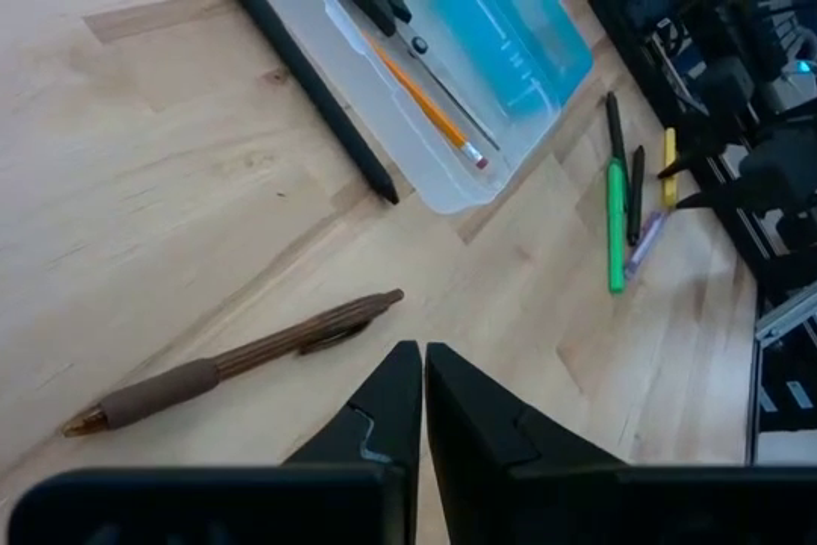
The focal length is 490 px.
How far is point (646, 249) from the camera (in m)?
0.453
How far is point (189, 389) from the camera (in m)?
0.159
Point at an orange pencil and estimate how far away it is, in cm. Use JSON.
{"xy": [438, 109], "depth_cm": 30.6}
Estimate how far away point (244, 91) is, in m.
0.223
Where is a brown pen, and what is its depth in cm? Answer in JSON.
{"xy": [235, 368], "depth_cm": 17.3}
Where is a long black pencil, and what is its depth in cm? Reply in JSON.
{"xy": [316, 100], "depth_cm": 24.5}
